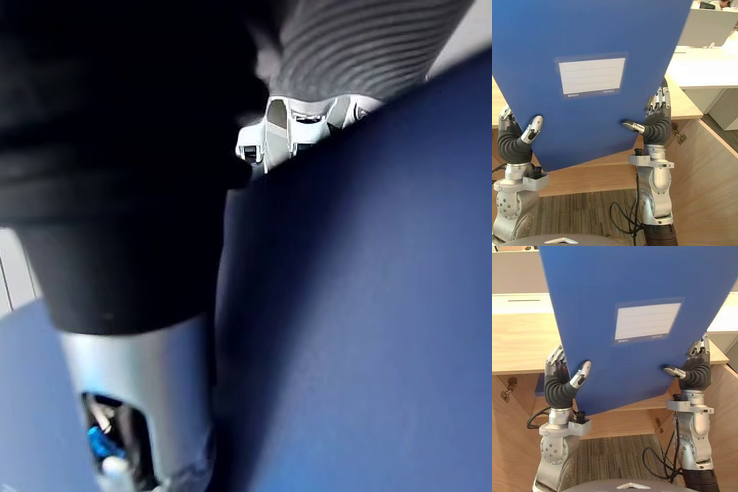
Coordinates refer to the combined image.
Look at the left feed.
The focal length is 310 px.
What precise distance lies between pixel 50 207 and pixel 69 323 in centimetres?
2.9

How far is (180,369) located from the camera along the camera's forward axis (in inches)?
3.15

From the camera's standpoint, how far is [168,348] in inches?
3.10

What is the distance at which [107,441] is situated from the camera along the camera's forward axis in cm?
8.1

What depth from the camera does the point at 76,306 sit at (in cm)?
7.6

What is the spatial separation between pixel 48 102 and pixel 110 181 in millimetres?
19

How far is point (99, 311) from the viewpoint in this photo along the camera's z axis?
0.07m

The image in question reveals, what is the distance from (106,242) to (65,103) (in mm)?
29

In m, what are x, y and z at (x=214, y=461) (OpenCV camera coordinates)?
(-0.010, 0.069, 0.096)

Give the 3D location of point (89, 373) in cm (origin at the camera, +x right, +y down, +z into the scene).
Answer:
(-4.0, 3.3, 7.9)

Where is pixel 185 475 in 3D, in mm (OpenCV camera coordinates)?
(-17, 65, 85)

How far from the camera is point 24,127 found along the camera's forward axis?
0.214 feet

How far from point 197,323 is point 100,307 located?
0.02 m

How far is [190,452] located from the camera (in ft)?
0.28

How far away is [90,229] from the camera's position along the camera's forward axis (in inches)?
2.69

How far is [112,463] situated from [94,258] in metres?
0.06

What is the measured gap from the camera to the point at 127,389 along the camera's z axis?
3.06 inches

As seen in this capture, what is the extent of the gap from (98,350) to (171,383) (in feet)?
0.07
